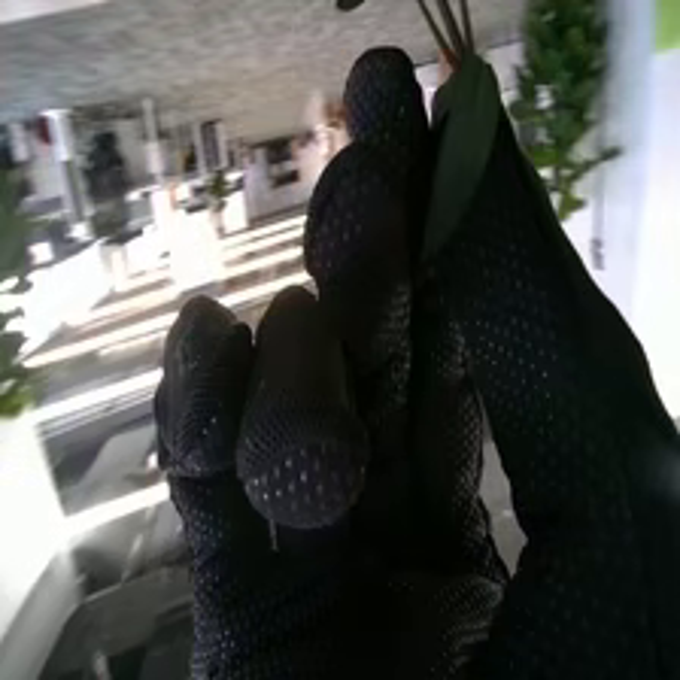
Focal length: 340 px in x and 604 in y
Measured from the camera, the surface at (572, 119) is 184.5 centimetres away.
